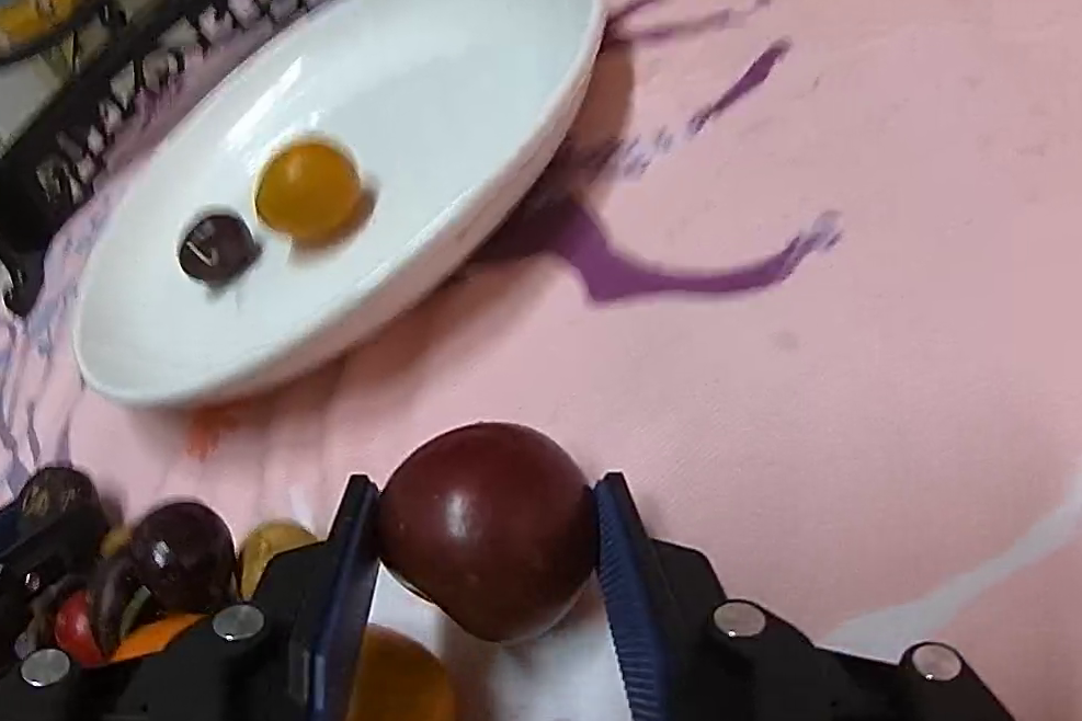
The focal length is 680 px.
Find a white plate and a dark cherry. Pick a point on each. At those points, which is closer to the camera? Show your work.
White plate: at (448, 70), depth ~ 28.0 cm
Dark cherry: at (486, 515), depth ~ 10.6 cm
Depths: 10.6 < 28.0
Closer to the camera: dark cherry
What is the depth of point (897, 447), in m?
0.113
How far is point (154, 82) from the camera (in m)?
0.425
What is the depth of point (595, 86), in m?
0.227
